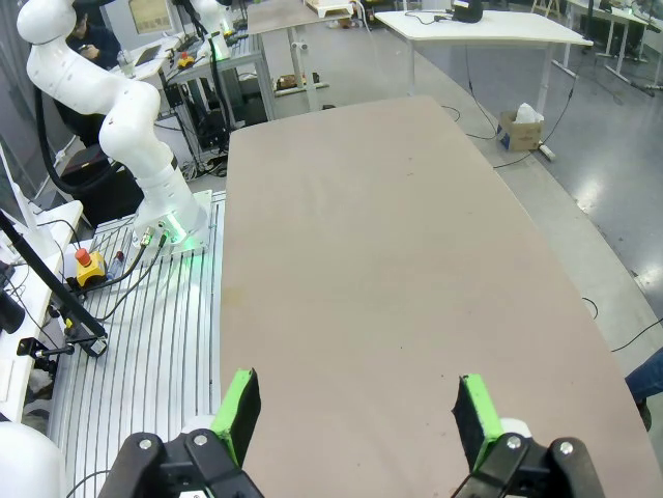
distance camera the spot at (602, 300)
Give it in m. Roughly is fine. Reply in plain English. Along the camera's viewing axis, the spot at (602, 300) is 1.46 m out.
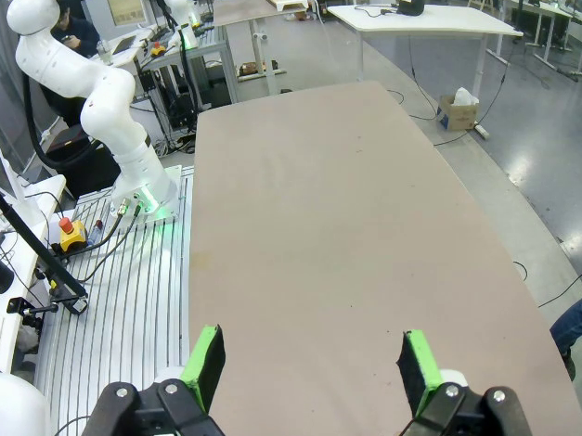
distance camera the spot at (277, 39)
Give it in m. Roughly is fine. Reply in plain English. Along the camera's viewing axis, the spot at (277, 39) is 4.31 m out.
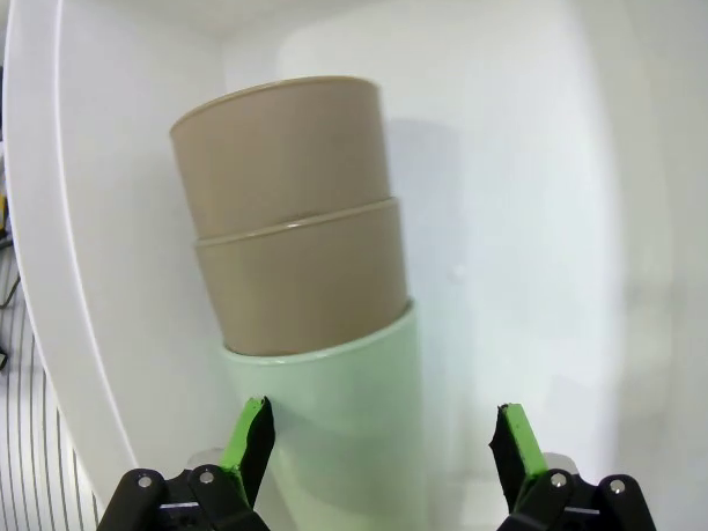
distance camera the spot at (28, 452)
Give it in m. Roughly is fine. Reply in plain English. Along the camera's viewing axis, the spot at (28, 452) is 0.41 m out.
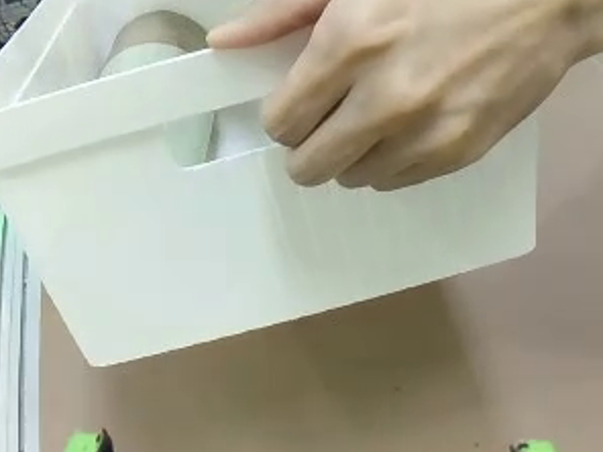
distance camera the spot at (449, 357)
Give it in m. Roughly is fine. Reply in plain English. Along the camera's viewing axis, the spot at (449, 357) is 0.55 m out.
